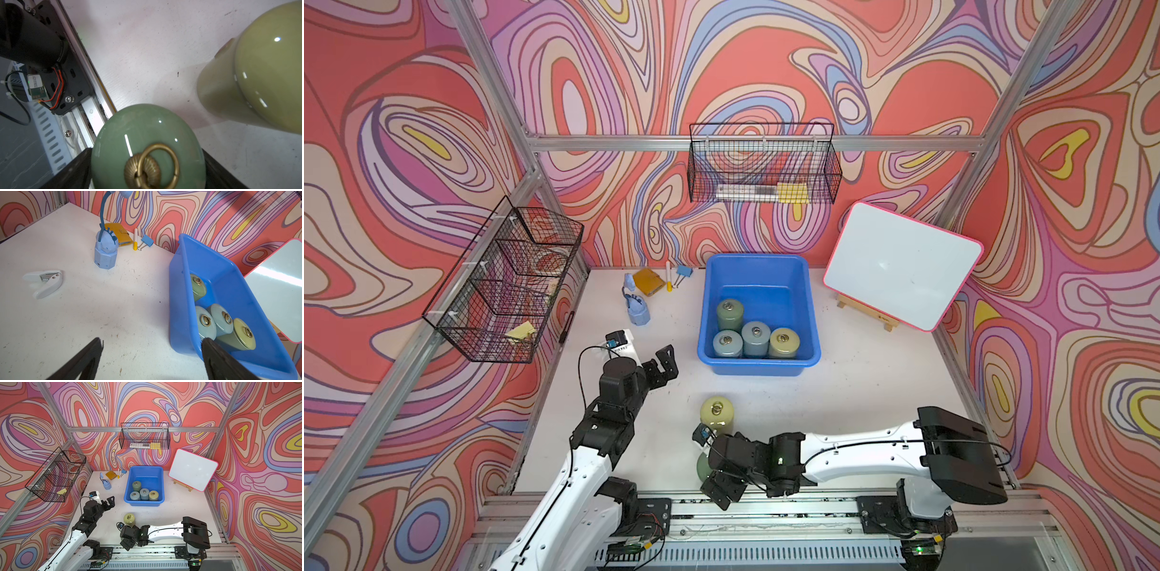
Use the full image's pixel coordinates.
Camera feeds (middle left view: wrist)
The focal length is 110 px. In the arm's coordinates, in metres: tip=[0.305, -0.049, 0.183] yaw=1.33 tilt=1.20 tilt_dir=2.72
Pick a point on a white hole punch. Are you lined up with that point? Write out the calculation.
White hole punch: pixel (51, 285)
Going straight down, the gripper lands at: (116, 362)
Offset right in the image: about -0.162 m
Offset up in the image: about 0.118 m
Image right, in the arm's axes = (cos(yaw), sin(yaw)) = (cos(1.33), sin(1.33)) = (0.238, 0.971)
Image up, in the arm's axes = (-sin(yaw), cos(yaw)) = (-0.971, 0.238)
Move = offset right * image right + offset up * image up = -0.162 * (0.238, 0.971) + 0.118 * (-0.971, 0.238) = (-0.153, -0.129) m
Target = tip + move = (0.305, -0.049) + (-0.153, -0.129) = (0.152, -0.178) m
Length of the move = sqrt((-0.153)^2 + (-0.129)^2) = 0.200 m
Lined up (within 0.02 m)? 0.200 >= 0.02, so no
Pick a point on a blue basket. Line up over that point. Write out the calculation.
Blue basket: pixel (184, 272)
Going straight down, the gripper lands at: (116, 362)
Offset right in the image: about 0.114 m
Offset up in the image: about 0.172 m
Image right, in the arm's axes = (cos(yaw), sin(yaw)) = (cos(1.33), sin(1.33)) = (0.238, 0.971)
Image up, in the arm's axes = (-sin(yaw), cos(yaw)) = (-0.971, 0.238)
Move = offset right * image right + offset up * image up = 0.114 * (0.238, 0.971) + 0.172 * (-0.971, 0.238) = (-0.140, 0.152) m
Target = tip + move = (0.305, -0.049) + (-0.140, 0.152) = (0.165, 0.103) m
Length of the move = sqrt((-0.140)^2 + 0.152^2) = 0.207 m
Lined up before moving (within 0.02 m)? 0.207 >= 0.02, so no
